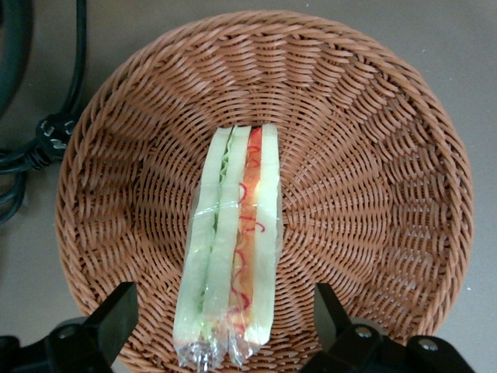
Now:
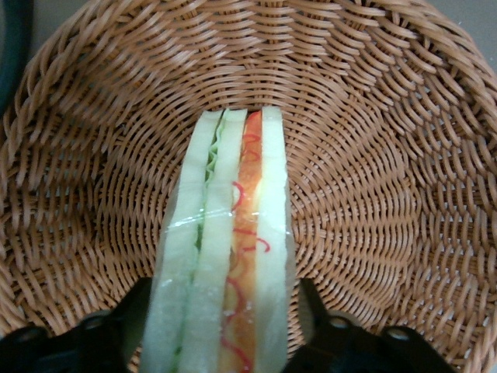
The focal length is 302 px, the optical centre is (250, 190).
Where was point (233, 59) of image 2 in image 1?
[240, 85]
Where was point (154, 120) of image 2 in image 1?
[179, 135]
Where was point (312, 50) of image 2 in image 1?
[301, 78]
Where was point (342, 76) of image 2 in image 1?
[326, 97]
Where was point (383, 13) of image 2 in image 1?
[351, 54]
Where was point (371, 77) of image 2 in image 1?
[348, 98]
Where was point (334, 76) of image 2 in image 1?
[320, 97]
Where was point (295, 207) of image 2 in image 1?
[289, 201]
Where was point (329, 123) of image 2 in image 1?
[316, 134]
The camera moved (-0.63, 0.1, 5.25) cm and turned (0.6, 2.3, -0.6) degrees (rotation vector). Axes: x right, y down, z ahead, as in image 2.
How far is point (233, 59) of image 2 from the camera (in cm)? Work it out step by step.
Match in image 1: (240, 85)
Lens distortion: small
Without the rotation = (240, 85) rotated by (-0.6, -2.3, 0.6) degrees = (229, 88)
Parallax in y = 88 − 59 = 29 px
Pixels from centre = 88 − 190 = -102 px
Depth = (focal length × move down − pixels from centre × move ahead) / parallax = (302 × 0.1 − (-102) × 5.25) / 29 = (30.2 − (-535.5)) / 29 = 565.7 / 29 = 19.5 cm
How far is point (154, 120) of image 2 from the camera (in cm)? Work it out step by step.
Match in image 1: (179, 135)
Lens distortion: small
Without the rotation = (179, 135) rotated by (-0.6, -2.3, 0.6) degrees = (167, 137)
Parallax in y = 137 − 120 = 17 px
Pixels from centre = 137 − 190 = -53 px
Depth = (focal length × move down − pixels from centre × move ahead) / parallax = (302 × 0.1 − (-53) × 5.25) / 17 = (30.2 − (-278.25)) / 17 = 308.45 / 17 = 18.1 cm
